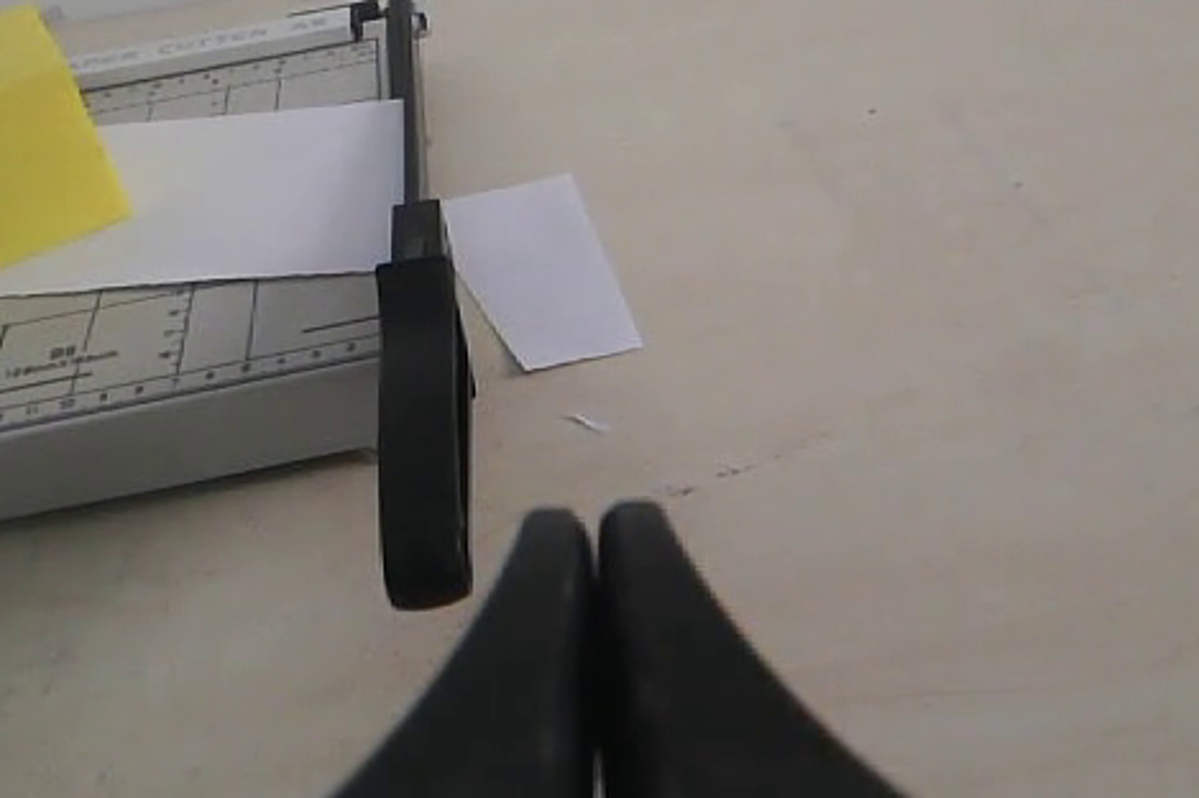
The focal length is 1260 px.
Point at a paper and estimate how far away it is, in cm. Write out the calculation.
Position in the image: (527, 254)
Endpoints: (478, 300), (601, 250)
Apparent size = sqrt((601 - 478)**2 + (300 - 250)**2) = 133 px
True size ~ 4.7 cm
Distance = focal length * true size / apparent size = 1260 * 4.7 / 133 = 44.5 cm
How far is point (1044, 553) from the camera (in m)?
0.313
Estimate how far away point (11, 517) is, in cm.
36.7
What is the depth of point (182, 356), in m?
0.366
